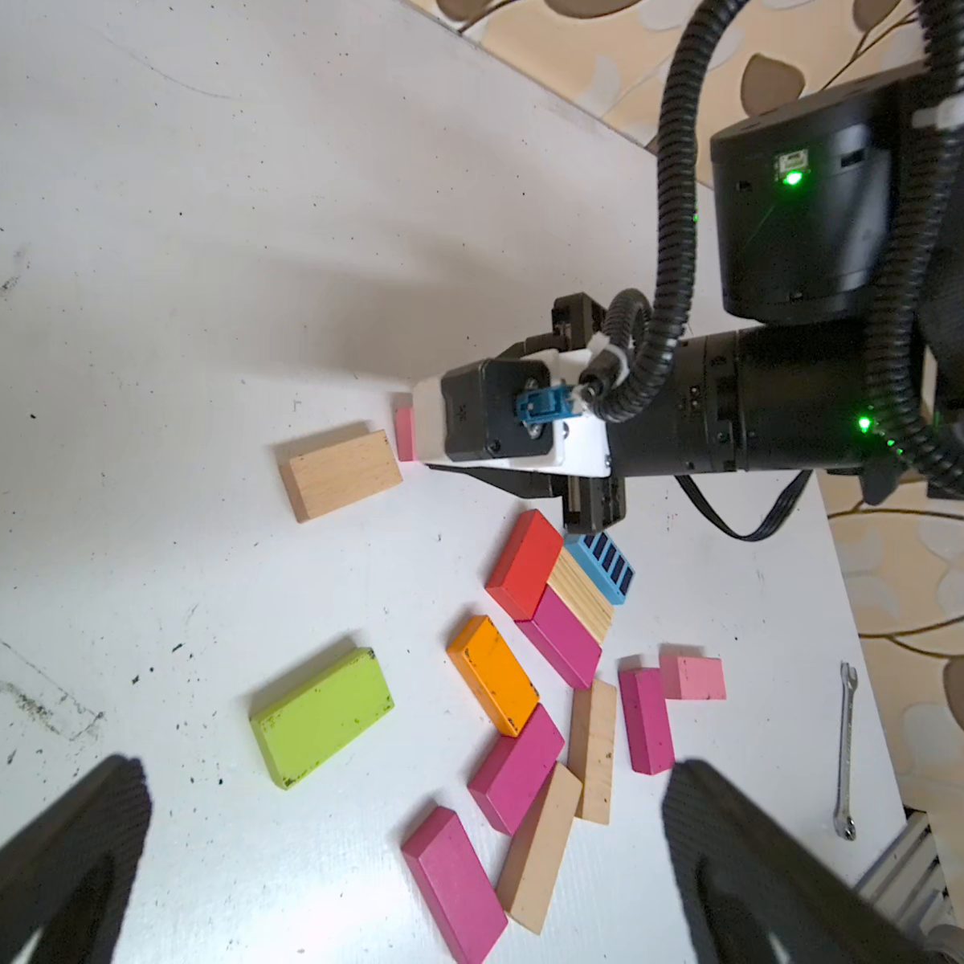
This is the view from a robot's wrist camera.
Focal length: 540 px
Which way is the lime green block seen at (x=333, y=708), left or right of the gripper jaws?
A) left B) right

A

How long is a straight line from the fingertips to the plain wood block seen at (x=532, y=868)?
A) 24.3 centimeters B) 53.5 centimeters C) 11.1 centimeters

A

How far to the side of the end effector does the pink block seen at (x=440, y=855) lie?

Right: 1.5 centimeters

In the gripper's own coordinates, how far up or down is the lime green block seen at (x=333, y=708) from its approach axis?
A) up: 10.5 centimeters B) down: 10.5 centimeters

B

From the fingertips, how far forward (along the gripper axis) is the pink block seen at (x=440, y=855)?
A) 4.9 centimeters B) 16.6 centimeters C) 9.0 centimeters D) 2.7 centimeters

C

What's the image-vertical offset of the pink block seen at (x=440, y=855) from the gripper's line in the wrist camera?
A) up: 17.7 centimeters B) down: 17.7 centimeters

B

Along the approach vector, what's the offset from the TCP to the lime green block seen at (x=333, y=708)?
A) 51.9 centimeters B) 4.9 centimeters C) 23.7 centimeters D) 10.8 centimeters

D

